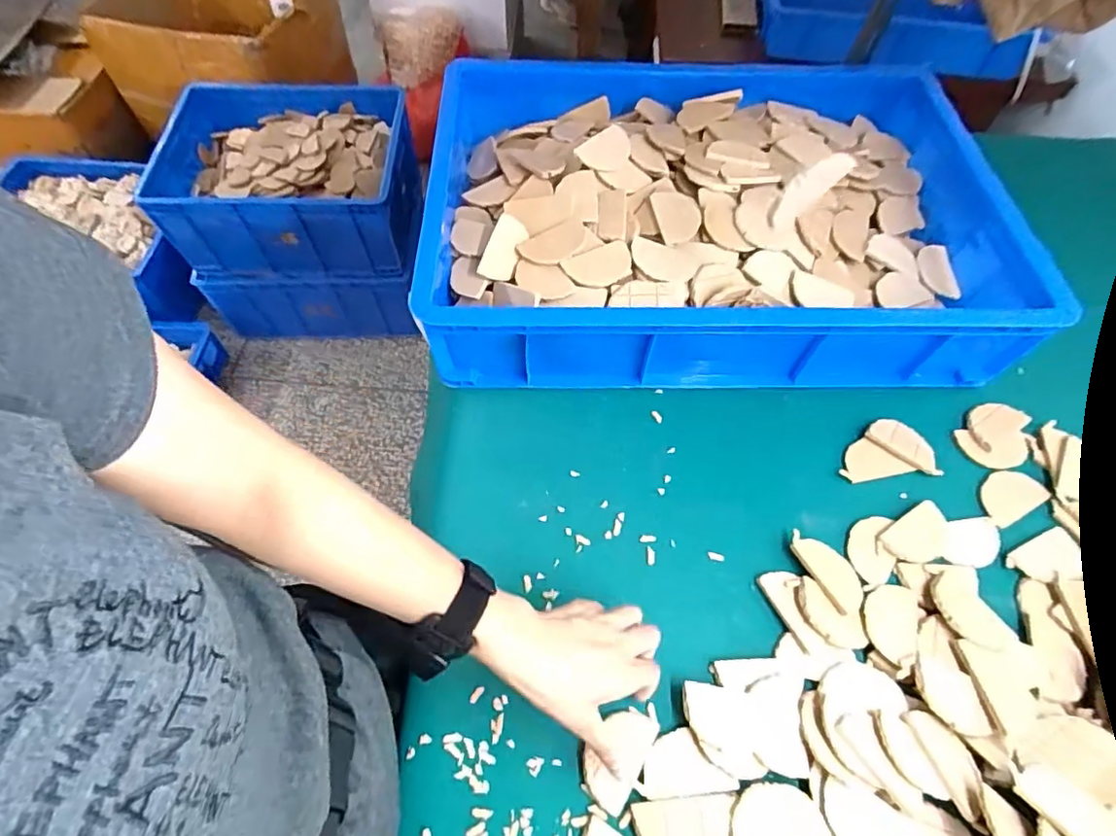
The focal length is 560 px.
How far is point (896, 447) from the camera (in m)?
0.56
